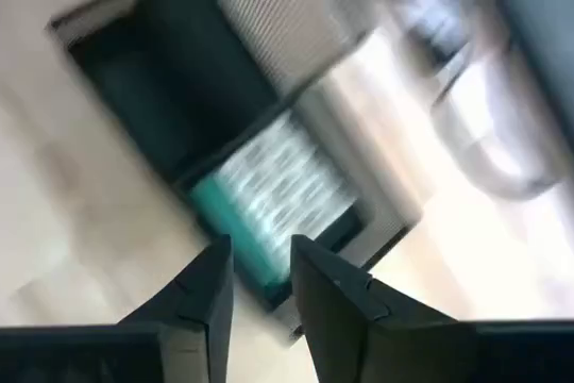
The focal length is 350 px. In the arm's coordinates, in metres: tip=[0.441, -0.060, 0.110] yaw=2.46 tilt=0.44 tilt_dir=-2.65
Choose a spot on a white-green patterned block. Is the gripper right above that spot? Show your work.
White-green patterned block: at (276, 197)
Where the gripper would land: (221, 229)
Error right in the picture ~ 0.035 m
Error up in the picture ~ 0.021 m
Picture right, in the arm's axes = (cos(yaw), sin(yaw)) = (cos(2.46), sin(2.46)) = (-0.777, 0.630)
Picture up, in the arm's axes = (-sin(yaw), cos(yaw)) = (-0.630, -0.777)
Move = error right * picture right + error up * picture up = 0.035 * (-0.777, 0.630) + 0.021 * (-0.630, -0.777) = (-0.040, 0.006) m
Goal = tip + move = (0.441, -0.060) + (-0.040, 0.006) = (0.401, -0.054) m
Length of the move = sqrt((-0.040)**2 + 0.006**2) = 0.040 m
Lined up (within 0.02 m)? 0.040 >= 0.02, so no
